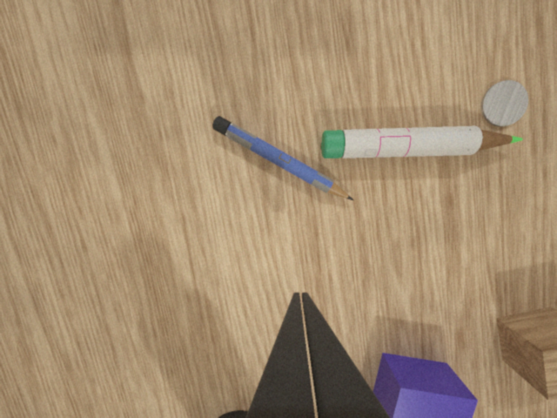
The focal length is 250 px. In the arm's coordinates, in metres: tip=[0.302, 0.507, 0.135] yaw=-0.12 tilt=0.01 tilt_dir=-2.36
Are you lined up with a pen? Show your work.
Pen: pixel (278, 157)
Going straight down, the gripper lands at: (297, 268)
Offset right in the image ~ -0.012 m
Offset up in the image ~ 0.070 m
Image right, in the arm's axes = (cos(yaw), sin(yaw)) = (cos(-0.12), sin(-0.12)) = (0.993, -0.120)
Image up, in the arm's axes = (-sin(yaw), cos(yaw)) = (0.120, 0.993)
Move = offset right * image right + offset up * image up = -0.012 * (0.993, -0.120) + 0.070 * (0.120, 0.993) = (-0.004, 0.071) m
Target = tip + move = (0.302, 0.507) + (-0.004, 0.071) = (0.298, 0.578) m
Distance to move = sqrt((-0.004)**2 + 0.071**2) = 0.071 m
Lined up (within 0.02 m)? 0.071 >= 0.02, so no
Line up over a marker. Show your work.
Marker: pixel (410, 142)
Going straight down, the gripper lands at: (297, 268)
Offset right in the image ~ 0.059 m
Offset up in the image ~ 0.078 m
Image right, in the arm's axes = (cos(yaw), sin(yaw)) = (cos(-0.12), sin(-0.12)) = (0.993, -0.120)
Image up, in the arm's axes = (-sin(yaw), cos(yaw)) = (0.120, 0.993)
Move = offset right * image right + offset up * image up = 0.059 * (0.993, -0.120) + 0.078 * (0.120, 0.993) = (0.068, 0.070) m
Target = tip + move = (0.302, 0.507) + (0.068, 0.070) = (0.370, 0.577) m
Distance to move = sqrt(0.068**2 + 0.070**2) = 0.098 m
Lined up before moving (within 0.02 m)? 0.098 >= 0.02, so no
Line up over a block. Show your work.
Block: pixel (421, 389)
Going straight down, the gripper lands at: (297, 268)
Offset right in the image ~ 0.071 m
Offset up in the image ~ -0.062 m
Image right, in the arm's axes = (cos(yaw), sin(yaw)) = (cos(-0.12), sin(-0.12)) = (0.993, -0.120)
Image up, in the arm's axes = (-sin(yaw), cos(yaw)) = (0.120, 0.993)
Move = offset right * image right + offset up * image up = 0.071 * (0.993, -0.120) + (-0.062) * (0.120, 0.993) = (0.063, -0.070) m
Target = tip + move = (0.302, 0.507) + (0.063, -0.070) = (0.365, 0.437) m
Distance to move = sqrt(0.063**2 + (-0.070)**2) = 0.094 m
Lined up before moving (within 0.02 m)? 0.094 >= 0.02, so no
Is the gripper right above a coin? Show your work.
Coin: pixel (504, 103)
Going straight down, the gripper lands at: (297, 268)
Offset right in the image ~ 0.116 m
Offset up in the image ~ 0.101 m
Image right, in the arm's axes = (cos(yaw), sin(yaw)) = (cos(-0.12), sin(-0.12)) = (0.993, -0.120)
Image up, in the arm's axes = (-sin(yaw), cos(yaw)) = (0.120, 0.993)
Move = offset right * image right + offset up * image up = 0.116 * (0.993, -0.120) + 0.101 * (0.120, 0.993) = (0.127, 0.086) m
Target = tip + move = (0.302, 0.507) + (0.127, 0.086) = (0.429, 0.593) m
Distance to move = sqrt(0.127**2 + 0.086**2) = 0.153 m
Lined up (within 0.02 m)? 0.153 >= 0.02, so no
